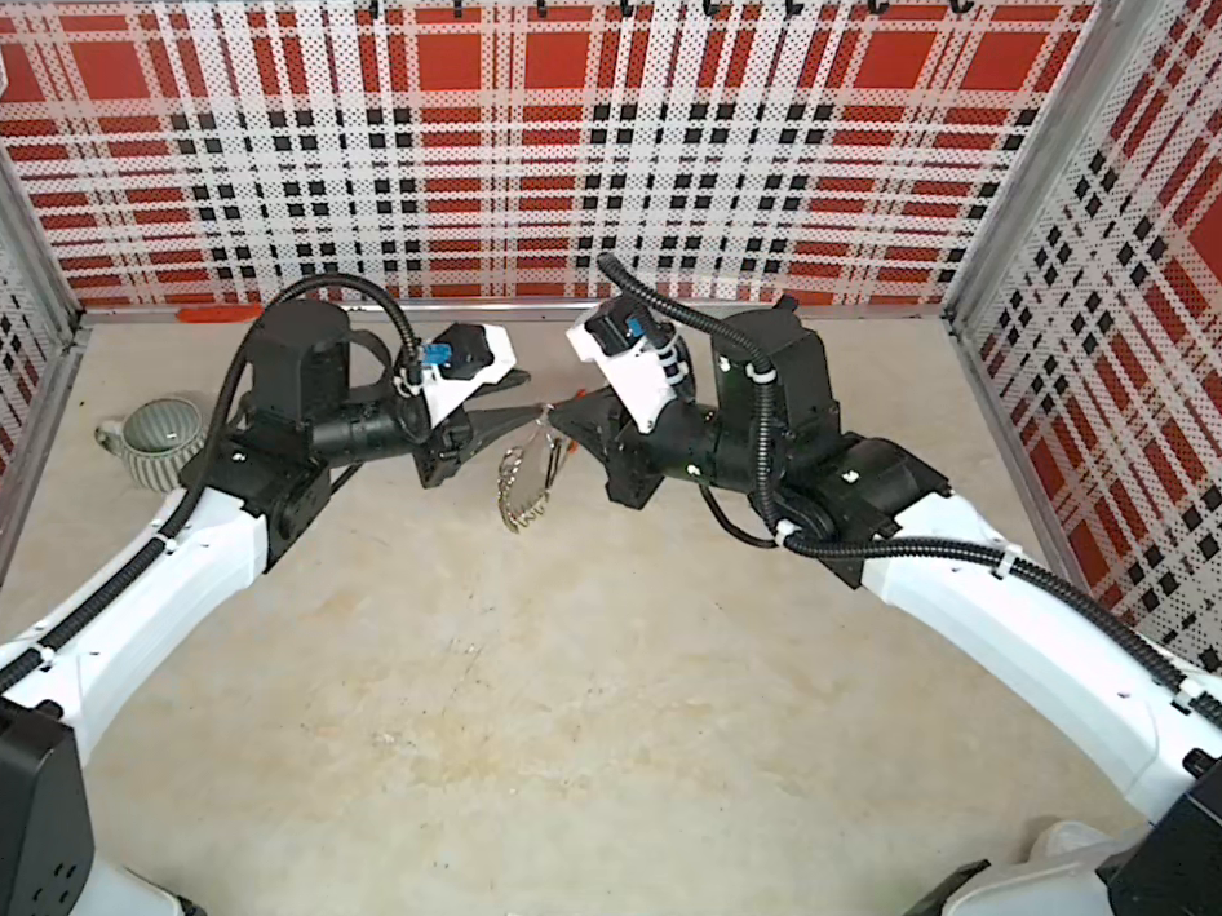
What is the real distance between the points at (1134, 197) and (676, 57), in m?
0.487
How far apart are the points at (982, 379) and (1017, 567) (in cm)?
82.2
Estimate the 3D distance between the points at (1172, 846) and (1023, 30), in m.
0.851
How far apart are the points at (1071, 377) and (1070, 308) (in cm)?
8.0
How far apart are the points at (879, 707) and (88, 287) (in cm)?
106.9
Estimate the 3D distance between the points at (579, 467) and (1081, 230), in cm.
61.4
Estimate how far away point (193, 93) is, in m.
1.046
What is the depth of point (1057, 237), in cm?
109.4
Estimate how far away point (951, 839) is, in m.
0.828
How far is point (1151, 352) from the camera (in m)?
0.936
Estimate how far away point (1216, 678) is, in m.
0.448
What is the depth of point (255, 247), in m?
1.235
